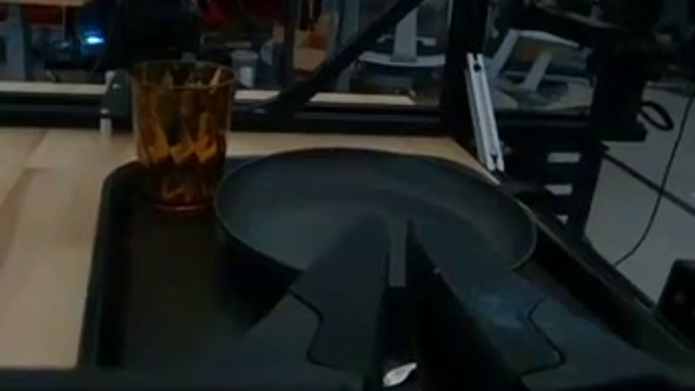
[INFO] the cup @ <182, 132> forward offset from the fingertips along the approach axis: 0.406 meters
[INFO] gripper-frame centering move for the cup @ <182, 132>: Left 0.146 meters and down 0.123 meters
